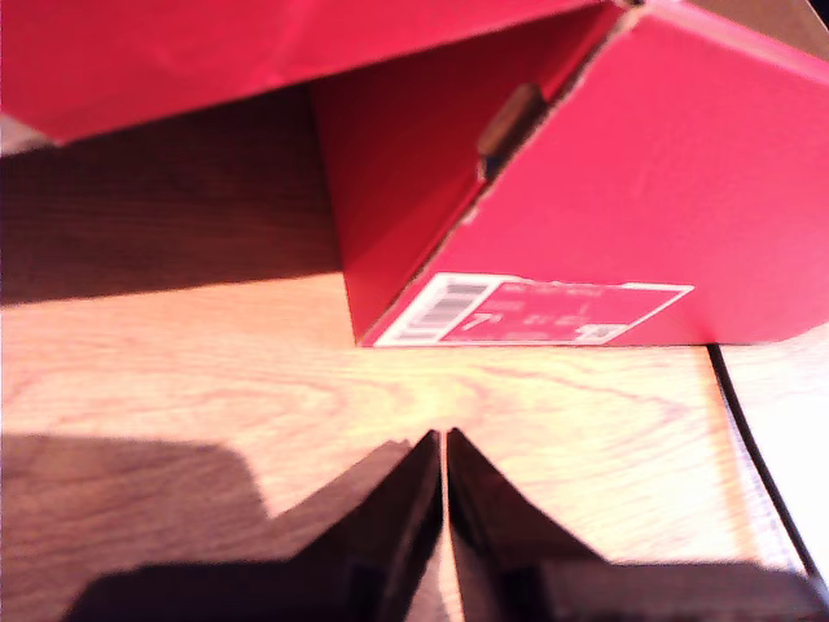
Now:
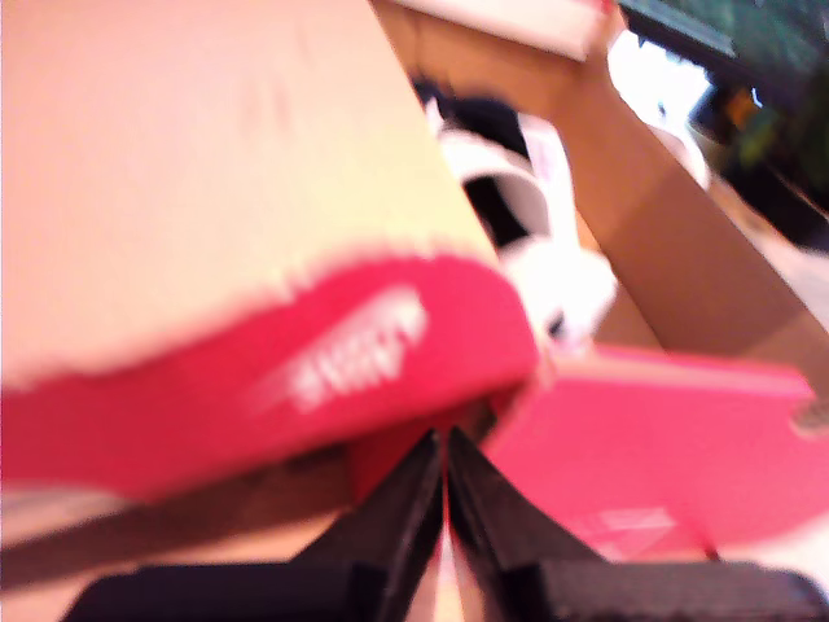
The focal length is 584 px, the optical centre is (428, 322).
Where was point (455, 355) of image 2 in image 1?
out of view
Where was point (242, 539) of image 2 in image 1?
[222, 285]
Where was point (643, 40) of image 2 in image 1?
out of view
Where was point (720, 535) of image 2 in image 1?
[730, 330]
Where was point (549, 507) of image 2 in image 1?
[577, 261]
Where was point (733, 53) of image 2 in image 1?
out of view
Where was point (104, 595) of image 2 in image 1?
on the gripper
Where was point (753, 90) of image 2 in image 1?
out of view
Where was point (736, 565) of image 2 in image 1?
on the gripper
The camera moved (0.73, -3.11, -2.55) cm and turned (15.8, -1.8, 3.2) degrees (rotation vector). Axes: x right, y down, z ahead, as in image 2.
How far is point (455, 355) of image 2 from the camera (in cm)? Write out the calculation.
Same point in image 1: out of view, so can't triangulate
Estimated depth ~ 10.3 cm
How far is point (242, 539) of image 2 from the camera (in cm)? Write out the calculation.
Same point in image 1: (222, 285)
Lens distortion: small
Without the rotation = (222, 285) rotated by (-15.8, 1.8, -3.2) degrees = (241, 459)
Shift in y = 459 - 539 = -80 px
Pixels from centre = 459 - 322 = 137 px
Depth = (focal length * move down - pixels from centre * move ahead) / shift = (584 * (-3.11) - 137 * (-2.55)) / (-80) = (-1816.24 - (-349.35)) / (-80) = -1466.89 / (-80) = 18.3 cm
